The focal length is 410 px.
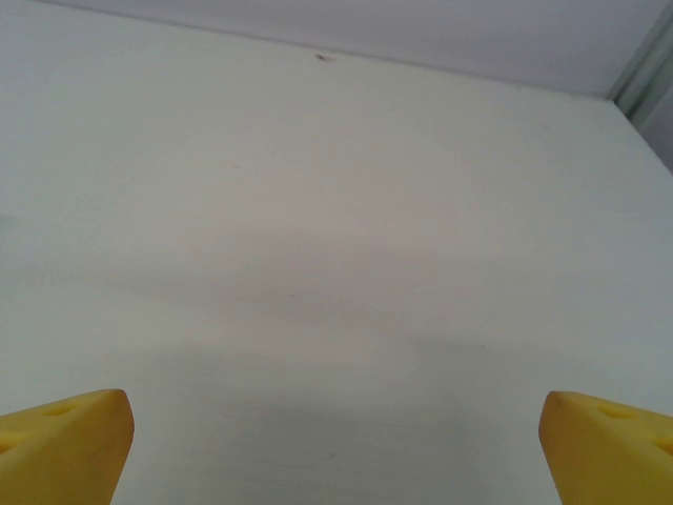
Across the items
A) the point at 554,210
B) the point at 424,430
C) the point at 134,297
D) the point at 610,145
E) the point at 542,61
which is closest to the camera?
the point at 424,430

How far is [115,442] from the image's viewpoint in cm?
8.7

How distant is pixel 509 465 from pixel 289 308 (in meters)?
0.112

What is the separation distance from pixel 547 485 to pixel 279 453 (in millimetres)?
103

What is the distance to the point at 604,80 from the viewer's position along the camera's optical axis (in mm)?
445

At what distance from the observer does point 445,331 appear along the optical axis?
0.647 ft

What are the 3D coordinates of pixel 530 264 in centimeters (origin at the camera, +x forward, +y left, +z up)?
(23.4, -11.0, -0.7)

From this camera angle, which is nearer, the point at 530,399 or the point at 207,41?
the point at 530,399

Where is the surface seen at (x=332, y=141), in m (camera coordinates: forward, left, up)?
(0.295, 0.004, 0.079)

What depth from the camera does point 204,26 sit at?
0.427m

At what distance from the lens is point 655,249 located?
0.257 m

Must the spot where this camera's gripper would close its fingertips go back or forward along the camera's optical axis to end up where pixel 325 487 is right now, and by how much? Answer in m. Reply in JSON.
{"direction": "forward", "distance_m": 0.053}

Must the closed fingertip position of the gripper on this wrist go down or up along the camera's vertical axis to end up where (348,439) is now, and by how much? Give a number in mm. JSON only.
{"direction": "down", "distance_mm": 37}

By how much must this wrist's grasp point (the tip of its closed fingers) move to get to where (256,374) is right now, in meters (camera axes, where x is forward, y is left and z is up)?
(0.078, 0.036, -0.016)

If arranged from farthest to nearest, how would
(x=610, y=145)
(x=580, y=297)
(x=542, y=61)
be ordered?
(x=542, y=61), (x=610, y=145), (x=580, y=297)

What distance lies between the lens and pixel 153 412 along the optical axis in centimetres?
15.6

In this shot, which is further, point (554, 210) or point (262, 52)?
point (262, 52)

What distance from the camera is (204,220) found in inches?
8.98

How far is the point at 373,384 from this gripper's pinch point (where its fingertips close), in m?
0.085

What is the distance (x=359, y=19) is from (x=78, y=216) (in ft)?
1.159

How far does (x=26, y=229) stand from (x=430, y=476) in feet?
0.735

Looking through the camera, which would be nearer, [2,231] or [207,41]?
[2,231]

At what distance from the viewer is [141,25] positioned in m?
0.390

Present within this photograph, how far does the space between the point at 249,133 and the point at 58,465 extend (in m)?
0.252

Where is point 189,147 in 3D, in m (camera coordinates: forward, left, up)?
(0.271, 0.098, 0.069)

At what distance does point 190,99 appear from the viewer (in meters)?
0.311

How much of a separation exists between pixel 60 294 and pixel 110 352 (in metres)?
0.043
